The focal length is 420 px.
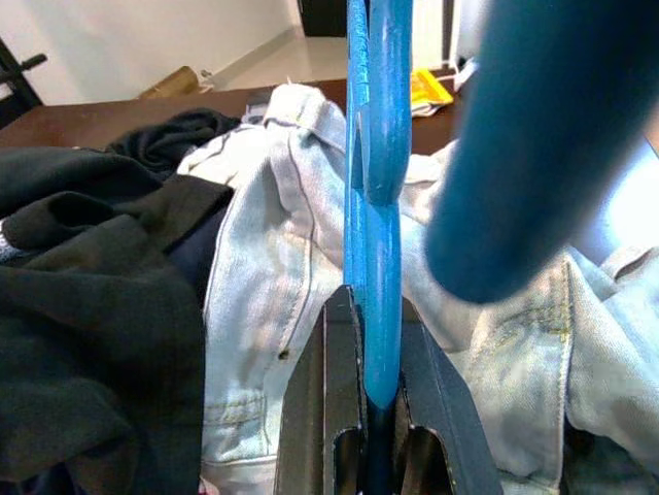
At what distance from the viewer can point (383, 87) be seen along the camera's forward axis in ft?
0.216

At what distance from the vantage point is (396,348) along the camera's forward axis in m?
0.069

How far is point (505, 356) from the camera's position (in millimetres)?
183

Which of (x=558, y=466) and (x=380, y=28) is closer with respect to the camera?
(x=380, y=28)

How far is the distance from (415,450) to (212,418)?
5.02 inches

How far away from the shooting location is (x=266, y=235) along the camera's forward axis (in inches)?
7.98

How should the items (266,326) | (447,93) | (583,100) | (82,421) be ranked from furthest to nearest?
1. (447,93)
2. (266,326)
3. (82,421)
4. (583,100)

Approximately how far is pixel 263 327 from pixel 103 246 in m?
0.076

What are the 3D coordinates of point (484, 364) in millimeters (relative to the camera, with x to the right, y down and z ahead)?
(72, 56, 188)

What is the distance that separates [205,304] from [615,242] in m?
0.303

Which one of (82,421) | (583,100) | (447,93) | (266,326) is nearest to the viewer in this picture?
(583,100)

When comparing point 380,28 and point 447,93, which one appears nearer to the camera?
point 380,28

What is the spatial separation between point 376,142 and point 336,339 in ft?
0.121

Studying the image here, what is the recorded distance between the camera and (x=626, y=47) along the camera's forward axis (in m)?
0.062

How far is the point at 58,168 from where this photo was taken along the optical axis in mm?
226

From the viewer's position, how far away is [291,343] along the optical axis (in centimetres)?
18.5

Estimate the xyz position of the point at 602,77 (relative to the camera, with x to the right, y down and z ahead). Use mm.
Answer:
(43, -25, 64)

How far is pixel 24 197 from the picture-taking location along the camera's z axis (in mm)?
215

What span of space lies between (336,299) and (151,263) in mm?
120

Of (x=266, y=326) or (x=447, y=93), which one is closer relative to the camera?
(x=266, y=326)

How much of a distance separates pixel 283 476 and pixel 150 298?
4.76 inches

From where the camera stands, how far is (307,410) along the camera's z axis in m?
0.067

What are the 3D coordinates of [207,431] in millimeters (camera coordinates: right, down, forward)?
(-47, 77, 168)
